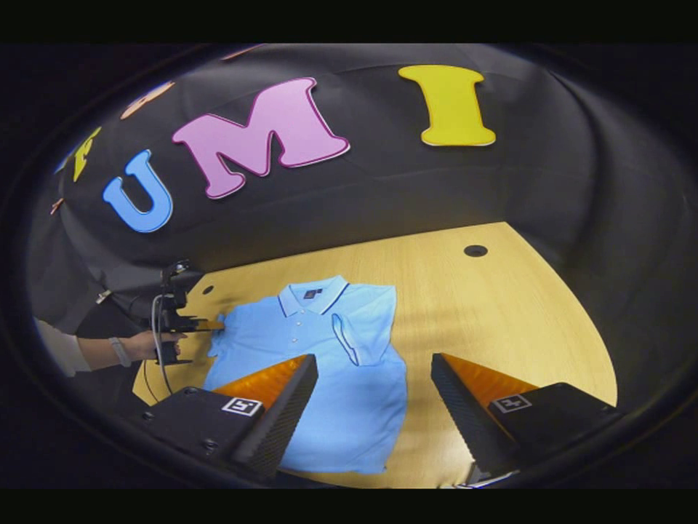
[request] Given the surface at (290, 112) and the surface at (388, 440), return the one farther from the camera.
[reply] The surface at (290, 112).
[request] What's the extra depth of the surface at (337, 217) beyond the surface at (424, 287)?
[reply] 158 millimeters.
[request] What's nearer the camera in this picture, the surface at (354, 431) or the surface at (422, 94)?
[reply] The surface at (354, 431).
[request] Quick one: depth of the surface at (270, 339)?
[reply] 469 millimeters.
